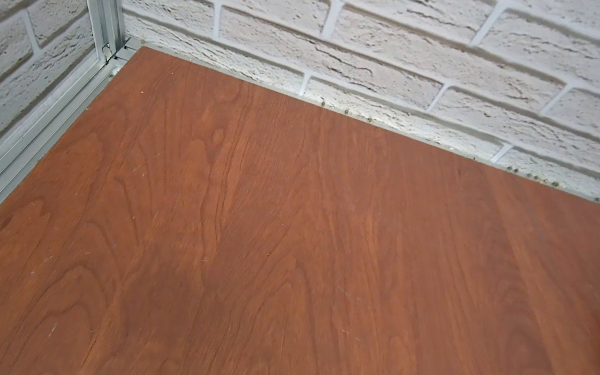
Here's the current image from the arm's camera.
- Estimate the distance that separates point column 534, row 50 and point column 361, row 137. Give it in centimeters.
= 21.6
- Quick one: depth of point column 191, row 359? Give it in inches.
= 8.5
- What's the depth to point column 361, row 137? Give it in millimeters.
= 450
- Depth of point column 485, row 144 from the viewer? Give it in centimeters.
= 52.9
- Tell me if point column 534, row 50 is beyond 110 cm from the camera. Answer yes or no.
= no
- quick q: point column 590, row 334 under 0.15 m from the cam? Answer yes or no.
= no
